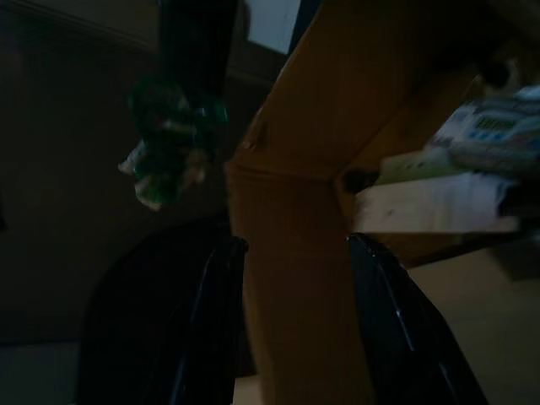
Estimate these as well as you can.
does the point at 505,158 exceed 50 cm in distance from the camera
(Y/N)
N
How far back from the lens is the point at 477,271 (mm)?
About 307 mm
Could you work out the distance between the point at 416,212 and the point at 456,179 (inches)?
About 1.9 in
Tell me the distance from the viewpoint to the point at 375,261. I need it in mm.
About 86 mm
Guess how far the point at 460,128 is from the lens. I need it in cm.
About 31.8 cm
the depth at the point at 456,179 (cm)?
About 31.6 cm
